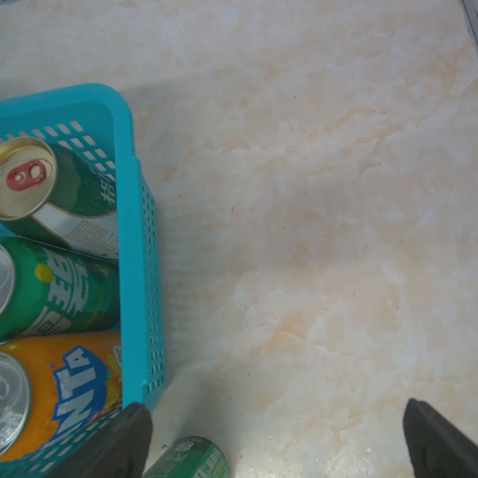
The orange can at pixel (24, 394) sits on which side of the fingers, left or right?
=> Left
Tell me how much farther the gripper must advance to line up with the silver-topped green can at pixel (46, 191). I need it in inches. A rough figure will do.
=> ~4 in
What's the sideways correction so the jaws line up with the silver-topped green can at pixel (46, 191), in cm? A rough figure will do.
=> Left 15 cm
